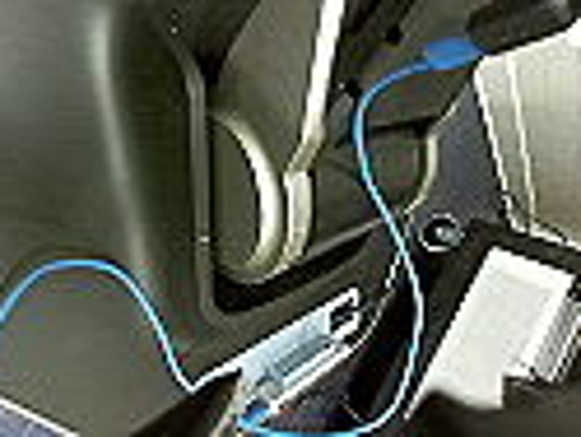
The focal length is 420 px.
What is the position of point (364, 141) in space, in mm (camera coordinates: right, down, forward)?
(47, -48, 264)

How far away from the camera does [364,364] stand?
1.342 meters

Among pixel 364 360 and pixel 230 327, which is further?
pixel 364 360

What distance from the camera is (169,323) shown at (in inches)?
11.58

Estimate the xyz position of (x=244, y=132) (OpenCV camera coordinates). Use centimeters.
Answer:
(-2.6, -4.8, 23.4)

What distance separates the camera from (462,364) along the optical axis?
111.5cm

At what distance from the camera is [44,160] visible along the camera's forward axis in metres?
0.226

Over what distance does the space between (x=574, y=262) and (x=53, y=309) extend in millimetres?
1197

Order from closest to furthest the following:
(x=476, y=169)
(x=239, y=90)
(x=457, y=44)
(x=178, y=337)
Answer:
1. (x=457, y=44)
2. (x=239, y=90)
3. (x=178, y=337)
4. (x=476, y=169)

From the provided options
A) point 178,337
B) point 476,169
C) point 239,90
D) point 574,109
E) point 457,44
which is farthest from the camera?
point 476,169

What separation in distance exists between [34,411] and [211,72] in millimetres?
249

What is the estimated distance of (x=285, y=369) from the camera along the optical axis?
374 mm

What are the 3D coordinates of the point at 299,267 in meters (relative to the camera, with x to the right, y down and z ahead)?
(0.008, 0.045, 0.380)

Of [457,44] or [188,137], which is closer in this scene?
[457,44]

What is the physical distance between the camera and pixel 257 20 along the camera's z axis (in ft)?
0.710

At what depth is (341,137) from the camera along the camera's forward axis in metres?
0.241

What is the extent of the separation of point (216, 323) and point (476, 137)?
1385 millimetres

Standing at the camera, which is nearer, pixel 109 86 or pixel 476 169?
pixel 109 86

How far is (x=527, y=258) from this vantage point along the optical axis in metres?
1.129

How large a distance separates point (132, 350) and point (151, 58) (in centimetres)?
18.9

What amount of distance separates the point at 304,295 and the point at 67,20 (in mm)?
283

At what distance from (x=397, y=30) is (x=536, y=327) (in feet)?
3.635

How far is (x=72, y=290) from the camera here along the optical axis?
0.806 ft
